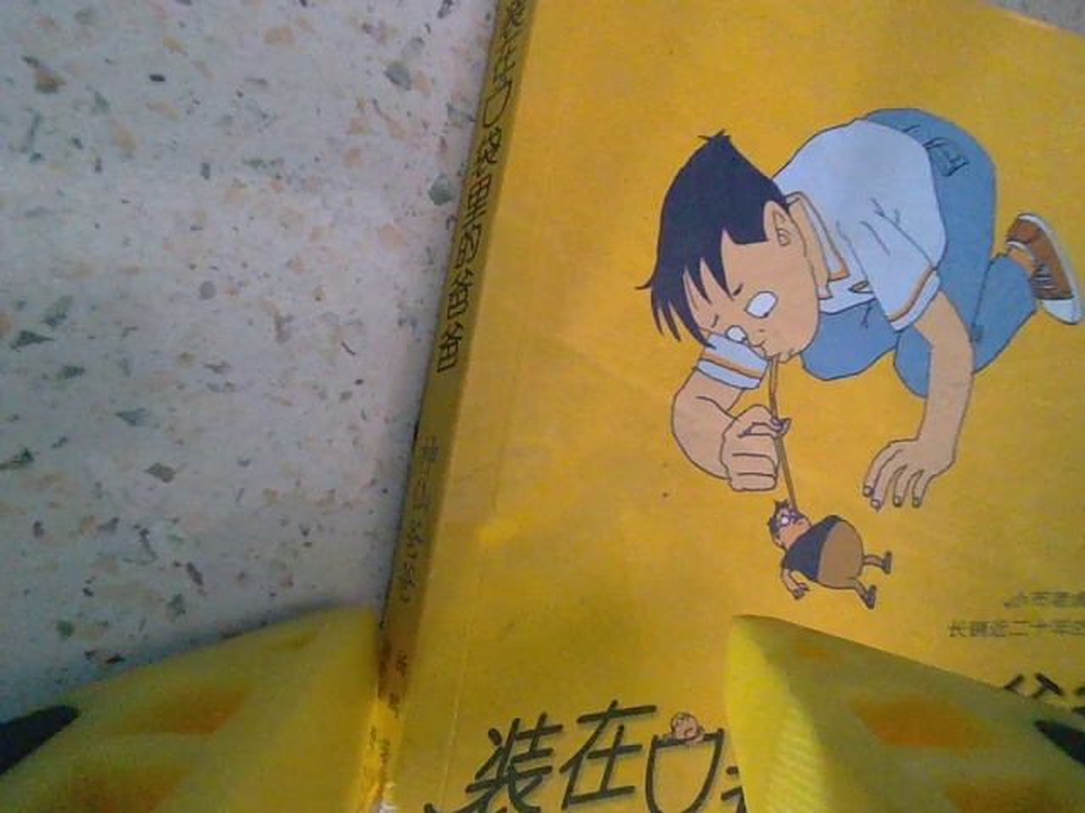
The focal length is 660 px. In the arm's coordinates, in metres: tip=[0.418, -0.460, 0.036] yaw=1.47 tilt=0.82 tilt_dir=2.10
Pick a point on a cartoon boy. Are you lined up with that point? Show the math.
Cartoon boy: pixel (814, 271)
Where the gripper would land if it went straight down: (547, 646)
Offset right in the image ≈ 0.054 m
Offset up in the image ≈ 0.057 m
Image right, in the arm's axes = (cos(yaw), sin(yaw)) = (cos(1.47), sin(1.47)) = (0.101, 0.995)
Image up, in the arm's axes = (-sin(yaw), cos(yaw)) = (-0.995, 0.101)
Move = offset right × image right + offset up × image up = 0.054 × (0.101, 0.995) + 0.057 × (-0.995, 0.101) = (-0.051, 0.059) m
Goal = tip + move = (0.418, -0.460) + (-0.051, 0.059) = (0.367, -0.401) m
Distance to move = √((-0.051)² + 0.059²) = 0.078 m
Lined up (within 0.02 m)? 0.078 ≥ 0.02, so no
